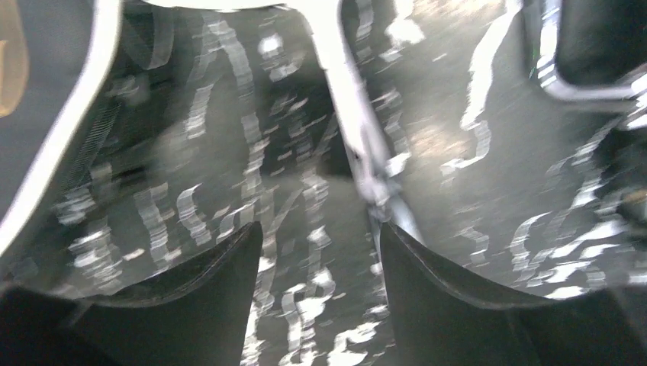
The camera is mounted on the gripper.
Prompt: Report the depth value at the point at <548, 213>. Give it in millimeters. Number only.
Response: 173

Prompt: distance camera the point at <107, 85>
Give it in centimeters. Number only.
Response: 16

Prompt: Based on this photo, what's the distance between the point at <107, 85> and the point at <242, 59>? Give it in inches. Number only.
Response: 3

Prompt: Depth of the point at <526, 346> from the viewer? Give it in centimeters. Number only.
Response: 5

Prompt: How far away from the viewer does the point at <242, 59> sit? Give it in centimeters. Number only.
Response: 15

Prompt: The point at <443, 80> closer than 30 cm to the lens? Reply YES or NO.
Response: YES

